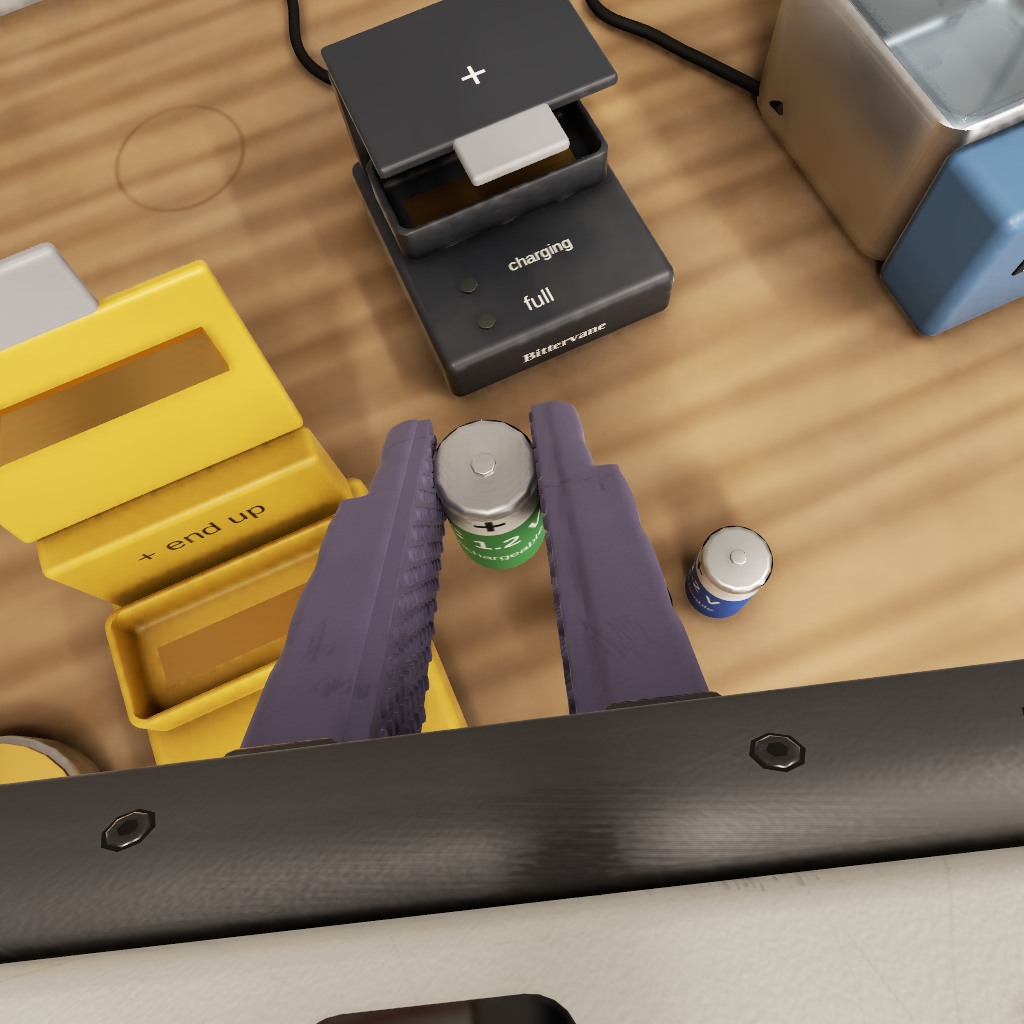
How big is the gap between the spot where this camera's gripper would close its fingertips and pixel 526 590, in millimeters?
140

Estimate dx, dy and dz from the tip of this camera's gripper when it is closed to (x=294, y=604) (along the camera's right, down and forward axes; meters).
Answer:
(-0.077, 0.050, 0.102)

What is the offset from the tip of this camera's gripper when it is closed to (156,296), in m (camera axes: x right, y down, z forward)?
(-0.090, -0.043, 0.010)

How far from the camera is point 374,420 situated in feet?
1.211

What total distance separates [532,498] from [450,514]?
0.064ft

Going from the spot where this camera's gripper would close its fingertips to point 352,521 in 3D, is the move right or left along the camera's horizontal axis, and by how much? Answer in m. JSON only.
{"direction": "left", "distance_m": 0.024}

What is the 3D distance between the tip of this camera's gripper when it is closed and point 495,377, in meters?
0.161

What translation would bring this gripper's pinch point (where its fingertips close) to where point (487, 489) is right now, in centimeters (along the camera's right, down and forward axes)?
(0.1, 1.0, -2.3)

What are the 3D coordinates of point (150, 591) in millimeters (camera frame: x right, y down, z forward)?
(-139, 31, 311)

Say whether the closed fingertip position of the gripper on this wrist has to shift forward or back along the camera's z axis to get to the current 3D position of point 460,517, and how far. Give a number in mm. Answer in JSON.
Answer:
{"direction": "back", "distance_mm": 22}

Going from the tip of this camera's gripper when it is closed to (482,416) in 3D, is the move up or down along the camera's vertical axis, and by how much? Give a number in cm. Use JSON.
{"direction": "up", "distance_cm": 2.9}

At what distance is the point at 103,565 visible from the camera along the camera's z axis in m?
0.277

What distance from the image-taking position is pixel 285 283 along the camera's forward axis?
397mm

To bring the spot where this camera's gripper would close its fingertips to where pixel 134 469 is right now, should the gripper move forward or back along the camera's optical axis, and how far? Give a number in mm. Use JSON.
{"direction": "forward", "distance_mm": 52}

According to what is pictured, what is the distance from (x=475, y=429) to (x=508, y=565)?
0.048 m

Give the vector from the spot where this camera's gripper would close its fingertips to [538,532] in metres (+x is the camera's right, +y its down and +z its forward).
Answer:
(0.013, 0.020, 0.007)

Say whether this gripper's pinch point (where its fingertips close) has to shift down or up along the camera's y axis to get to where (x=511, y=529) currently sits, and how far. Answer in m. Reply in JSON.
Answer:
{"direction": "down", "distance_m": 0.019}

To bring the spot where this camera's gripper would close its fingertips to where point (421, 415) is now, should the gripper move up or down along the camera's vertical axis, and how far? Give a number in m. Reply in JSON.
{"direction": "up", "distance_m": 0.029}

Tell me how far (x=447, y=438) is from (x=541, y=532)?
0.044 metres

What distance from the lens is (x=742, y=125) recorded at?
40.7cm
